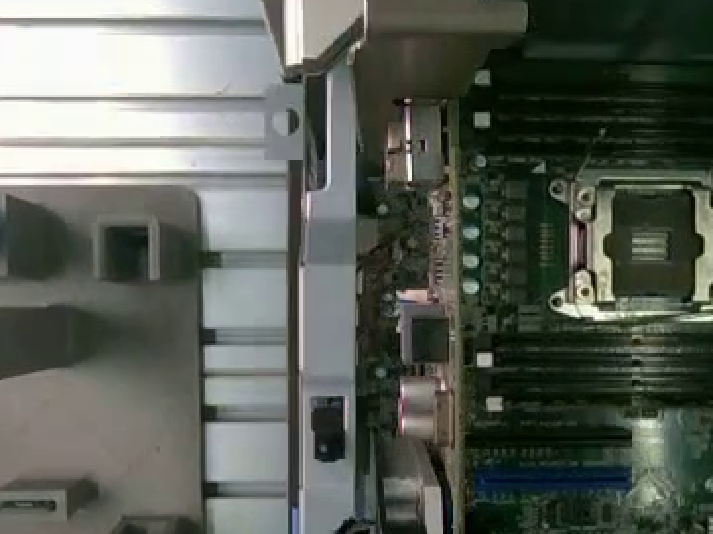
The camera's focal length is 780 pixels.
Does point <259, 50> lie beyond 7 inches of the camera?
yep
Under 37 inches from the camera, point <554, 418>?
yep
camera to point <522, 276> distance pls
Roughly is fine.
15 inches
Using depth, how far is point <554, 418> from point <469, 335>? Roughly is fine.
2 inches
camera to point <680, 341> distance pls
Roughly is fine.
15 inches
